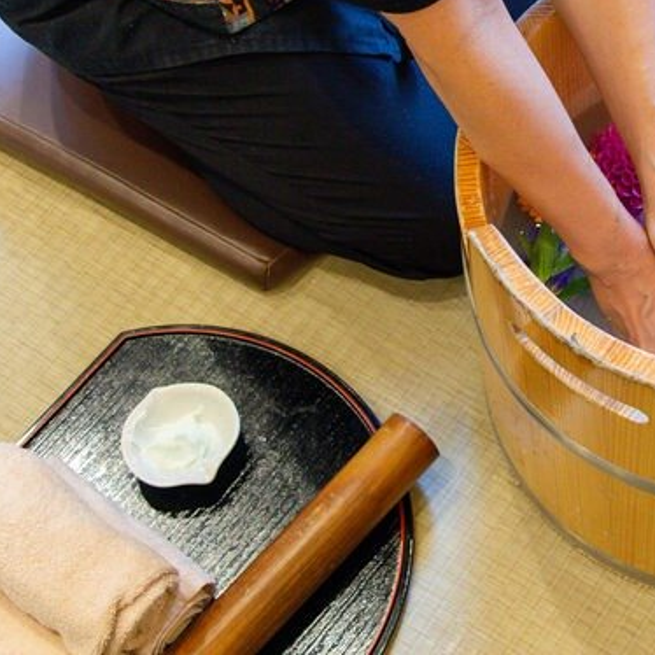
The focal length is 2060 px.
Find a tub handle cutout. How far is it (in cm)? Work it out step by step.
Location: (577, 380)
Edges: (512, 326), (648, 422)
Apparent size = sqrt((648 - 512)^2 + (422 - 326)^2) = 166 px
Actual size ≈ 10.8 cm
Depth = focal length * actual size / apparent size = 2060 * 10.8 / 166 = 134.0 cm
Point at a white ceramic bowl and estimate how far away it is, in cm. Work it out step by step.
Location: (179, 435)
Edges: (125, 463), (233, 407)
Apparent size = sqrt((233 - 125)^2 + (463 - 407)^2) = 122 px
Actual size ≈ 9.3 cm
Depth = focal length * actual size / apparent size = 2060 * 9.3 / 122 = 157.0 cm
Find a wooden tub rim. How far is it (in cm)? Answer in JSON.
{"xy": [622, 351], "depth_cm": 129.4}
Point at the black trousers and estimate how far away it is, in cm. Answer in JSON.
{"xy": [342, 116], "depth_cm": 158.5}
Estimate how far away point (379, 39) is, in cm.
161.5
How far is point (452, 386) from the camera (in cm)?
164.0
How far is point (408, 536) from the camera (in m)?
1.556
